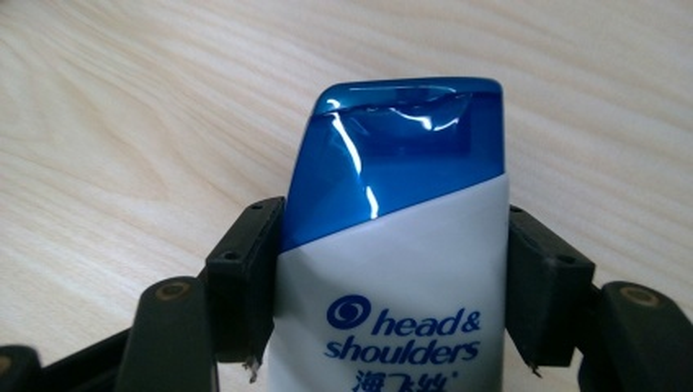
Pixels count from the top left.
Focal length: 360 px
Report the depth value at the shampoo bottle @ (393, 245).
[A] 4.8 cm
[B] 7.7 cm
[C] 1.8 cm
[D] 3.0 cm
B
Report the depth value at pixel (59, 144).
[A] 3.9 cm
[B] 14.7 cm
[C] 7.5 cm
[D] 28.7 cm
B
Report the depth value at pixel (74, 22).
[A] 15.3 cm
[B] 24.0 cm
A
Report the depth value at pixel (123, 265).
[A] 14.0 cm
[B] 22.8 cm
A
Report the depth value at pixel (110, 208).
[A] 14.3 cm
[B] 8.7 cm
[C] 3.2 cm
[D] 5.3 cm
A
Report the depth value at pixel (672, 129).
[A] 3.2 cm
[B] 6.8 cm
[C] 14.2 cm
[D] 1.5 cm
C
